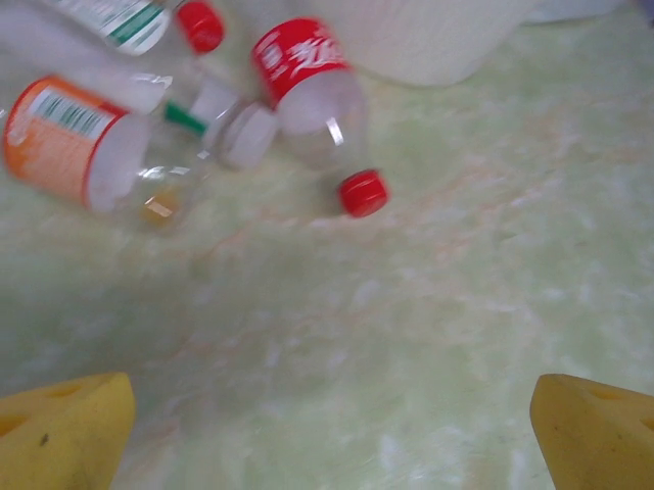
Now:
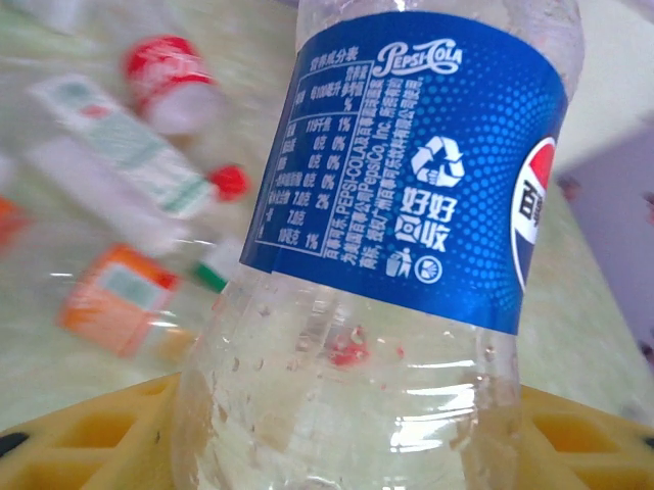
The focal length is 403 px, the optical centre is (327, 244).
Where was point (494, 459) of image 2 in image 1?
moved
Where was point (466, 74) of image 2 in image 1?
out of view
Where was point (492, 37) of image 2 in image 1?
out of view
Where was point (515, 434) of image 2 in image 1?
moved
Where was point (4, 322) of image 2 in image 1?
out of view
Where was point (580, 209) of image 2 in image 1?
out of view
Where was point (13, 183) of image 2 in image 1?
out of view
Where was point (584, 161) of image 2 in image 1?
out of view
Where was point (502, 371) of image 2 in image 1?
moved
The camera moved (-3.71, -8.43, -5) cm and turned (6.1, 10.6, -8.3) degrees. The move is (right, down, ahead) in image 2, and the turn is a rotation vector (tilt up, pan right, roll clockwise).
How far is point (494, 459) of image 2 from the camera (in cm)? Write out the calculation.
Same point in image 1: it moved, so can't triangulate
Depth ~ 6.0 cm
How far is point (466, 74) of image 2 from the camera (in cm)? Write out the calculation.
Same point in image 1: out of view, so can't triangulate
Depth ~ 6.0 cm
